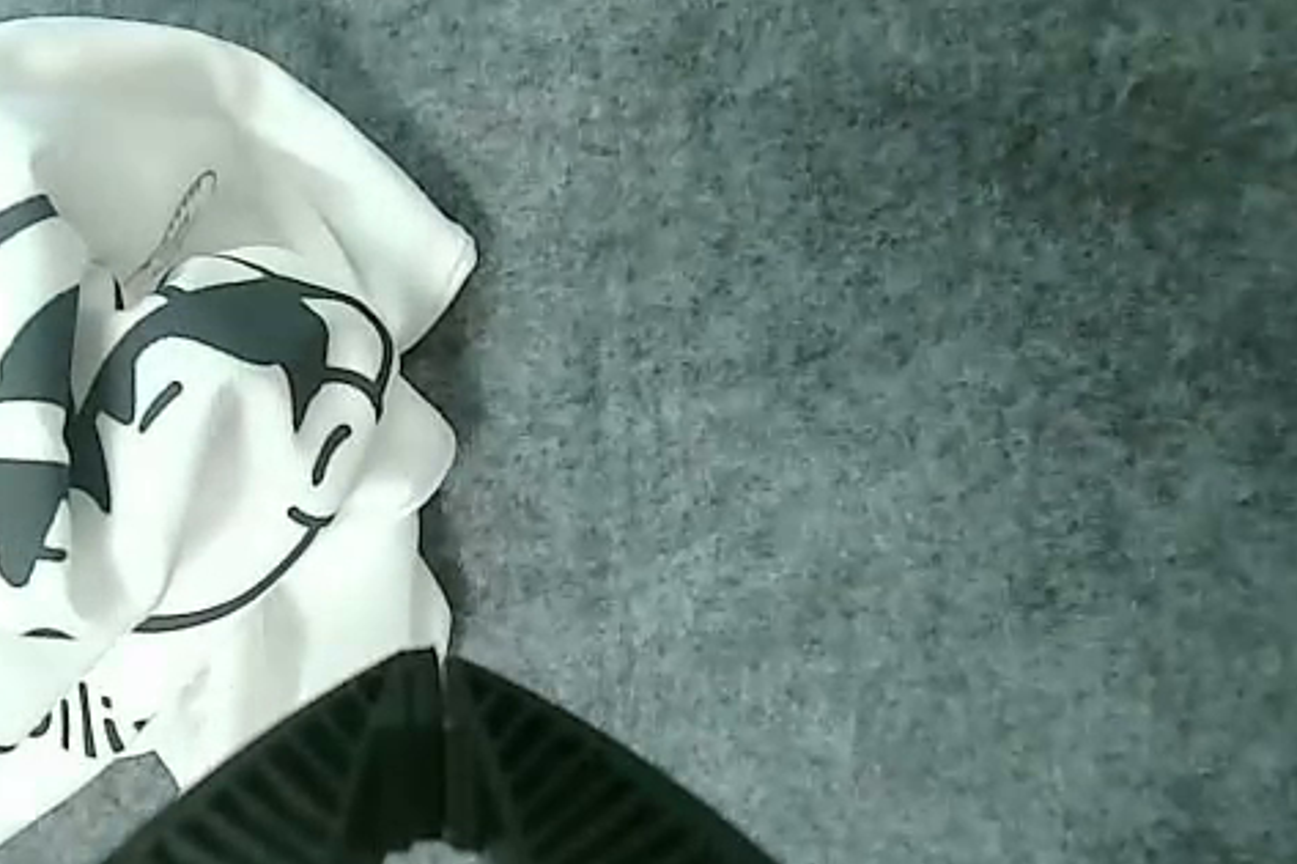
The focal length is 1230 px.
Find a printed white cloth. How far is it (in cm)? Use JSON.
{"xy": [83, 517], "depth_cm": 18.3}
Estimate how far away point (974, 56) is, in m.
0.232
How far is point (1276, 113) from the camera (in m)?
0.225
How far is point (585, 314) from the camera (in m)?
0.249
